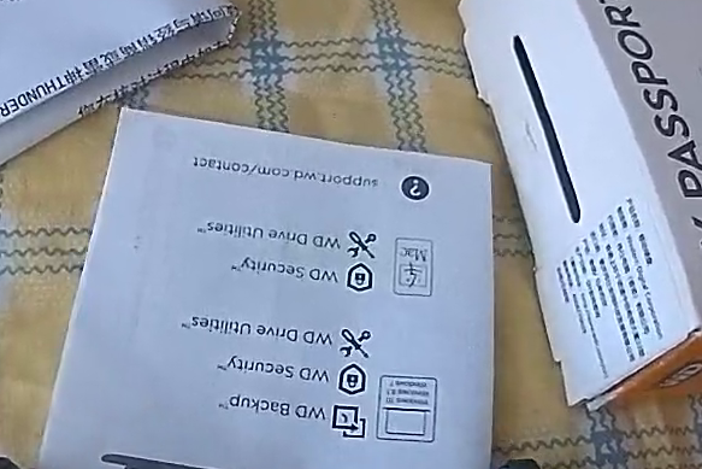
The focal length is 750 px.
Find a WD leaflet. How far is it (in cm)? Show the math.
Pixel: (269, 404)
Edges: (55, 389), (491, 455)
Apparent size = √((491 − 55)² + (455 − 389)²) = 441 px
True size ≈ 7.7 cm
Distance from the camera = focal length × true size ÷ apparent size = 750 × 7.7 ÷ 441 = 13.1 cm
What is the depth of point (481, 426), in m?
0.13
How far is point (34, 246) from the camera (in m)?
0.14
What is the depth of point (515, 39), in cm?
14.5
